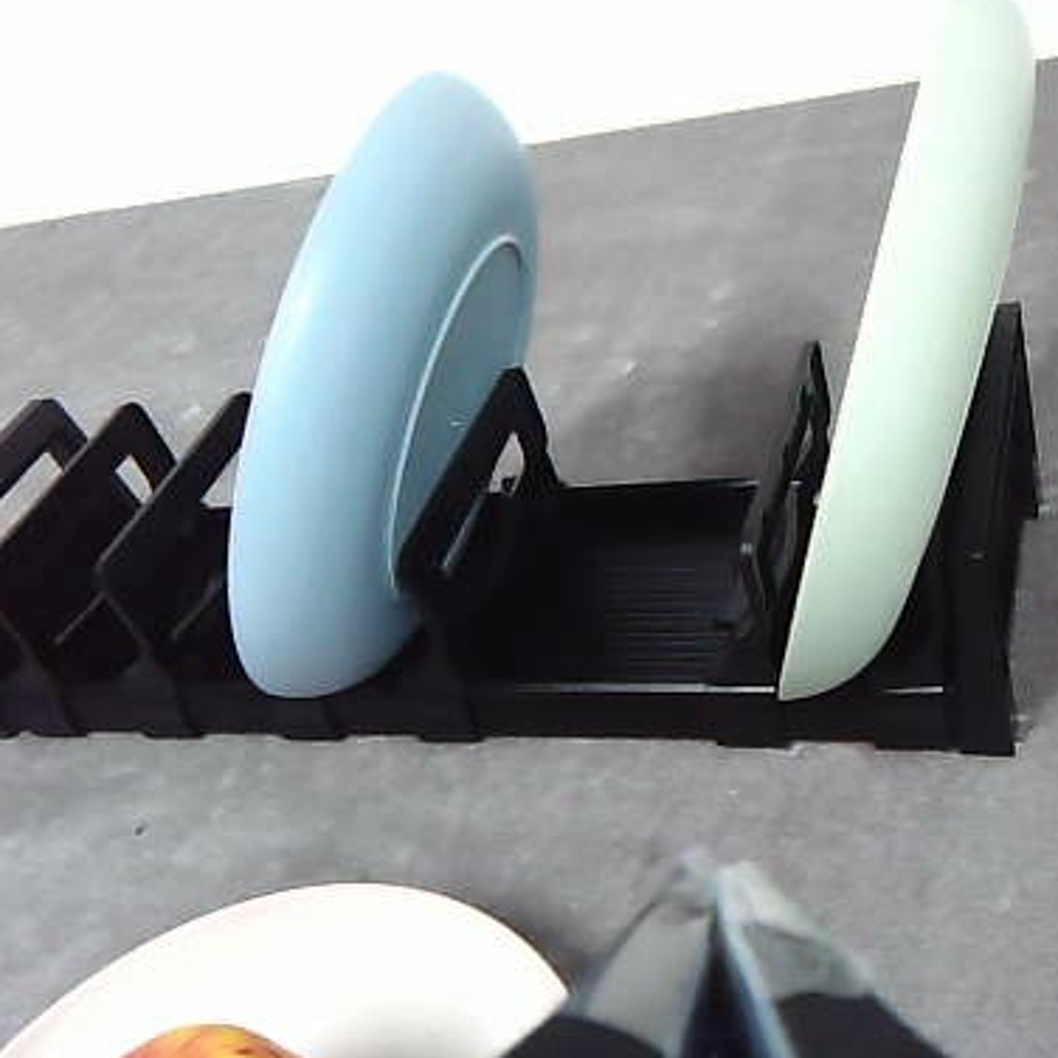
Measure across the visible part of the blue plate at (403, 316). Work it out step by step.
Real size ~ 17.9 cm
Edge pixels: (262, 686), (488, 104)
Size in pixels = sqrt((488 - 262)**2 + (686 - 104)**2) = 624 px
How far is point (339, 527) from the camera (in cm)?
33.1
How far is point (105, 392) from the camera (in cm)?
68.7
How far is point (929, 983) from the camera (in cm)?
32.4
